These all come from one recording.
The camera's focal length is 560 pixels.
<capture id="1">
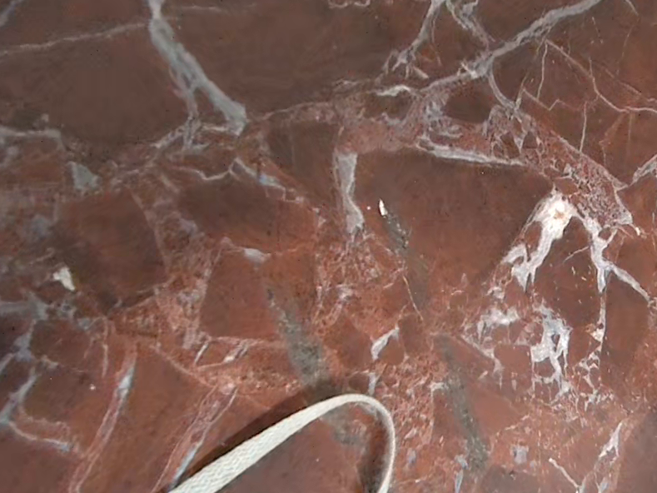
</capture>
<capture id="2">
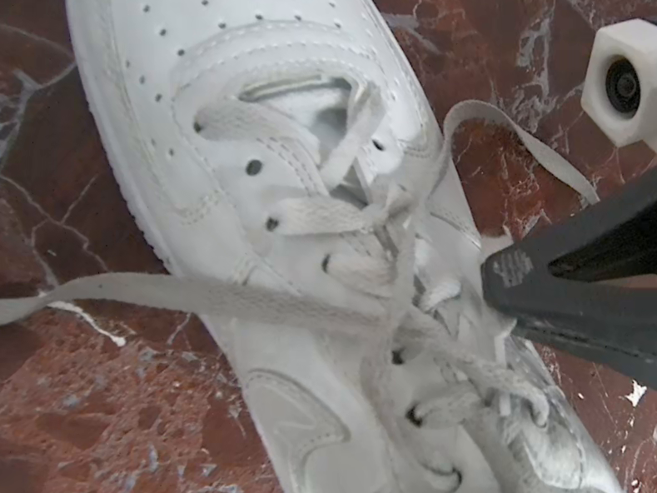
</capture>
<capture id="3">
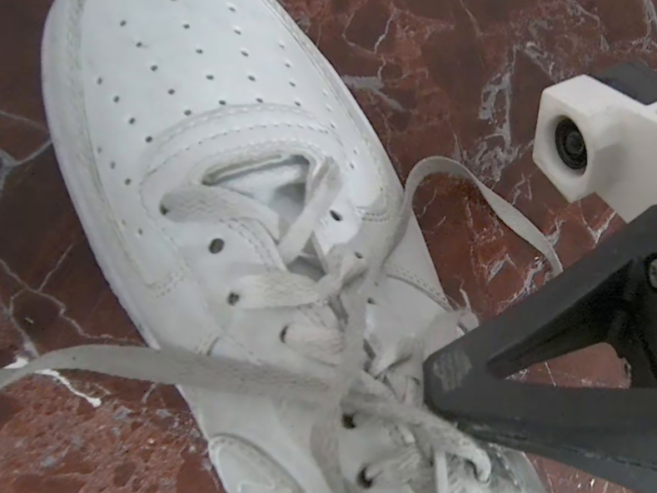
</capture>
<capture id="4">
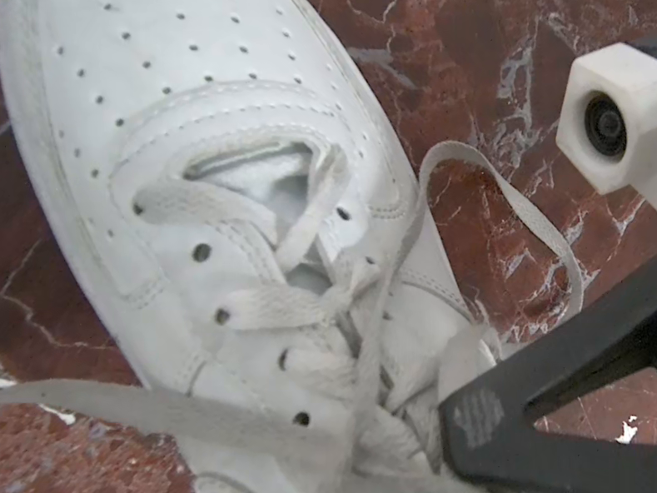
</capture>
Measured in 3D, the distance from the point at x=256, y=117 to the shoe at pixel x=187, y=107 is 1.4 cm.
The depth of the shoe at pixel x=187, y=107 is 13.8 cm.
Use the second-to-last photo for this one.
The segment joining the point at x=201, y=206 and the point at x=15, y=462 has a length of 10.6 cm.
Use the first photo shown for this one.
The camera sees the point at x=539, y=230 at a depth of 24.6 cm.
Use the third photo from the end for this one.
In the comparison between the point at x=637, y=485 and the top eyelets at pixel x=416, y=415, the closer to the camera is the top eyelets at pixel x=416, y=415.
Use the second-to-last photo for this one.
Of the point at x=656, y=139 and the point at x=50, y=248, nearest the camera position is the point at x=656, y=139.
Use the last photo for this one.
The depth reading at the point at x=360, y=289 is 12.9 cm.
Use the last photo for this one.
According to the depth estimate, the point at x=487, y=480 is 9.4 cm from the camera.
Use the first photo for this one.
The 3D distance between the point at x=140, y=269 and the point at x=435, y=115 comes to 12.5 cm.
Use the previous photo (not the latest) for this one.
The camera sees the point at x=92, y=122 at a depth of 17.4 cm.
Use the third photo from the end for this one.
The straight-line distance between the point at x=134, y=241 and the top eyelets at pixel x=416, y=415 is 12.2 cm.
